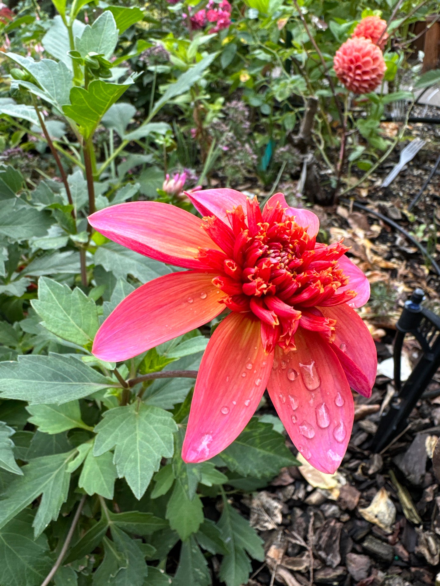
distance from camera to the green leaf with hairy surface seen at (x=136, y=442) (centimeters): 30.8
the spot at (x=144, y=464) depth (centimeters): 30.0
measured depth of the spot at (x=263, y=432) (centimeters): 40.0
